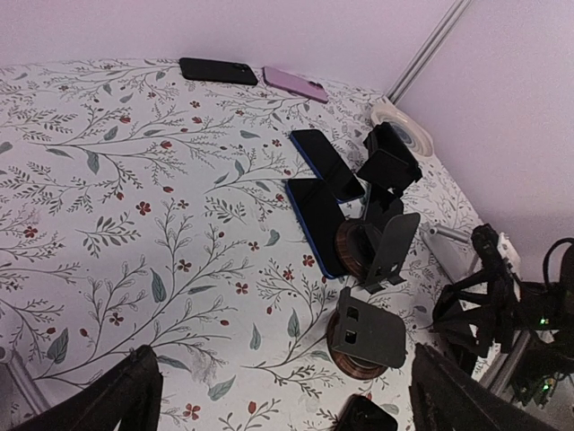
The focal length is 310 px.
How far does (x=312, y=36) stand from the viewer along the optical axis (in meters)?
0.583

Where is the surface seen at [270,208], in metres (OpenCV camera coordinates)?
(-0.017, -0.003, 0.382)

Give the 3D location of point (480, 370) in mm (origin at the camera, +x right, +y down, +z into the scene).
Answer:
(305, 248, 364)

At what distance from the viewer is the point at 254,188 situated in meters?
0.390

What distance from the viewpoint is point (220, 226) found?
335 millimetres

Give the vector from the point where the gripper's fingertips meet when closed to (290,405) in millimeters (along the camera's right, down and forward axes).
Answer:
(5, 130, 154)

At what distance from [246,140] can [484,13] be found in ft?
2.374

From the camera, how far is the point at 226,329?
0.270m

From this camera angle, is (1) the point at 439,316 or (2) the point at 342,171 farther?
(2) the point at 342,171

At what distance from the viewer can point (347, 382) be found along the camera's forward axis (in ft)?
0.933

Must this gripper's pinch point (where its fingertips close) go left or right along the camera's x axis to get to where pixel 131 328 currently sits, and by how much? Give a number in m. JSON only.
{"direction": "left", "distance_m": 0.134}

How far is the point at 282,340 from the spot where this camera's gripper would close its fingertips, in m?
0.207

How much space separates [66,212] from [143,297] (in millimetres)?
124

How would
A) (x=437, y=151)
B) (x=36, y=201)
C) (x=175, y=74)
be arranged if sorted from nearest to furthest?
(x=36, y=201) → (x=175, y=74) → (x=437, y=151)

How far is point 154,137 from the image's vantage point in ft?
1.213

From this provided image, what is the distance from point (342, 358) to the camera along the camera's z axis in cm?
29.1

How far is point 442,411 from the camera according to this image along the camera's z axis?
0.071m

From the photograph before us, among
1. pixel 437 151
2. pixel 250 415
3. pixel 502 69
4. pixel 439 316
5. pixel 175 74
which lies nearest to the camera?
pixel 250 415

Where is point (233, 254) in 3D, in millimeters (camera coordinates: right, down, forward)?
(-54, 46, 322)

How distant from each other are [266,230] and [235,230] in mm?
39

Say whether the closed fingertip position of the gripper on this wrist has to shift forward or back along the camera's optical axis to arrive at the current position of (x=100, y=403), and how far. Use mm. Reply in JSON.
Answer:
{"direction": "back", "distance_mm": 37}

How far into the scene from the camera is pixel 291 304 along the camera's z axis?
0.314m

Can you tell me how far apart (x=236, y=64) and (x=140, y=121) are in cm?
26.7

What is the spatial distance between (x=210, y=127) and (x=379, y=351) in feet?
1.198

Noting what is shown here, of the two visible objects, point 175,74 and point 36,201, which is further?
point 175,74

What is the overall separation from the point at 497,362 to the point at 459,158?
522mm

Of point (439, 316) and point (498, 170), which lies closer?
point (439, 316)
